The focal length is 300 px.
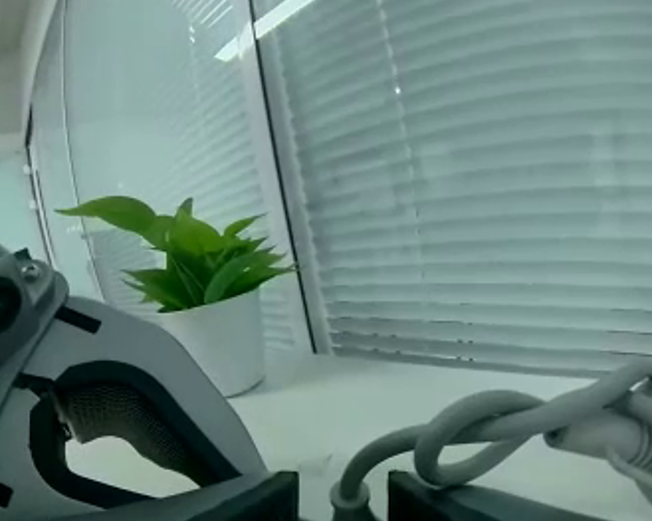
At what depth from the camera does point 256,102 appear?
404 mm

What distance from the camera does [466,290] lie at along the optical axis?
0.989 ft

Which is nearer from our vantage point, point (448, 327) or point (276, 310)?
point (448, 327)

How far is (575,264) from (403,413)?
214 mm

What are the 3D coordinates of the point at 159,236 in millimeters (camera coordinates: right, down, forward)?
(-174, -30, 301)

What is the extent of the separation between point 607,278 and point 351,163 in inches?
11.73

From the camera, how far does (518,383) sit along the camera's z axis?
0.20 meters

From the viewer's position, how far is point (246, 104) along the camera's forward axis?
41.3cm

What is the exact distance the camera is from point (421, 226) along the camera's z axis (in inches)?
12.75

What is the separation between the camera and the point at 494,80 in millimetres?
250

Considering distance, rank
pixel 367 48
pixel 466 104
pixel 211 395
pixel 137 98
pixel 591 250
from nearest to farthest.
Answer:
pixel 211 395 → pixel 591 250 → pixel 466 104 → pixel 367 48 → pixel 137 98

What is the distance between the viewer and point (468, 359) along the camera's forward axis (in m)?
0.31

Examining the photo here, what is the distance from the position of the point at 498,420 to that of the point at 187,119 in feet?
2.08

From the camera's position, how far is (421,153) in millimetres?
309

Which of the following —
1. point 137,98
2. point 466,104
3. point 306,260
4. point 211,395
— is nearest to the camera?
point 211,395

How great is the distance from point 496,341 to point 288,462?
0.25 meters

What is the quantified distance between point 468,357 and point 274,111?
1.320ft

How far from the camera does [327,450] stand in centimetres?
17.8

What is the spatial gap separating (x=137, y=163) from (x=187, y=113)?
251 mm

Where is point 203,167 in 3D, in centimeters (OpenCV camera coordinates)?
(-21.7, -17.0, 52.6)

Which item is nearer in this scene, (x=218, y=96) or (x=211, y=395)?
(x=211, y=395)

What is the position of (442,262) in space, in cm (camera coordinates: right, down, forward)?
(12.7, -0.1, 31.4)
